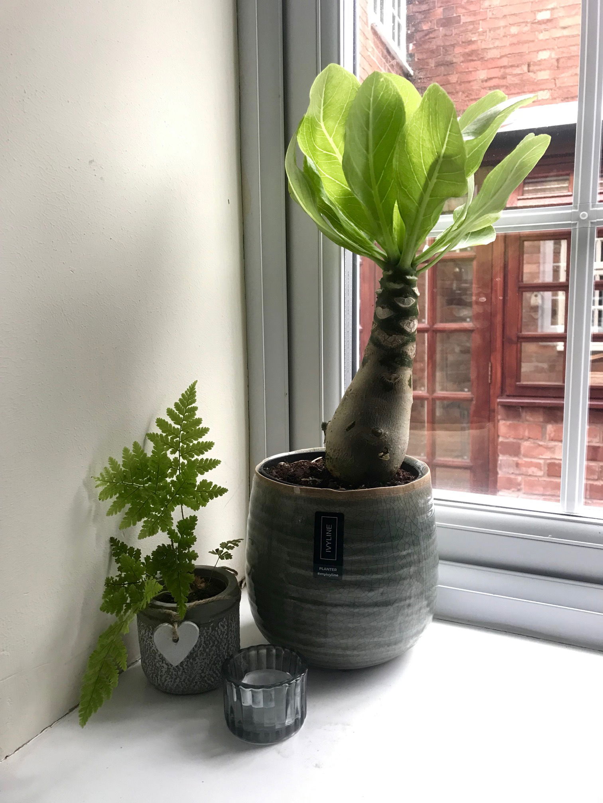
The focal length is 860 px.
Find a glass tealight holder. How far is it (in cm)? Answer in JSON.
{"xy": [265, 693], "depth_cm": 73.2}
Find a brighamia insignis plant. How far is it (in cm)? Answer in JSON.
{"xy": [392, 222], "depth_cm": 79.8}
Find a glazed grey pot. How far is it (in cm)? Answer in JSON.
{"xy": [341, 566], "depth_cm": 78.0}
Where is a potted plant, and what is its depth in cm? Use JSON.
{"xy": [363, 469], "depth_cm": 82.0}
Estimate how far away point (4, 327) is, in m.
0.697
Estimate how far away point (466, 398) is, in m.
0.997
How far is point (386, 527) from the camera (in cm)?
78.9
